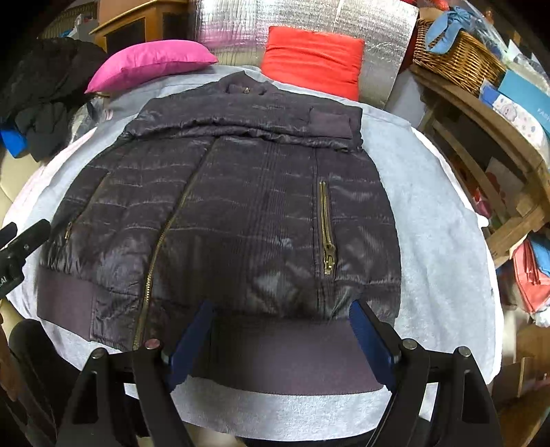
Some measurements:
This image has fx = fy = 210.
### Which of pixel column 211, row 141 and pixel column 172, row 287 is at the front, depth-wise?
Pixel column 172, row 287

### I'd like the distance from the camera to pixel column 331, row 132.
33.3 cm

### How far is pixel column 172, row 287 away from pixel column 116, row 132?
43.1 cm

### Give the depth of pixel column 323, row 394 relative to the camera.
14.9 cm

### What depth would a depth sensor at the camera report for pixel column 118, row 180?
26.5 cm

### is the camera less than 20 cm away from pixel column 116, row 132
Nope

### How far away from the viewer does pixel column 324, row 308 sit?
18.6 cm

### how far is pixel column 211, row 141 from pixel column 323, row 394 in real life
38.8 cm

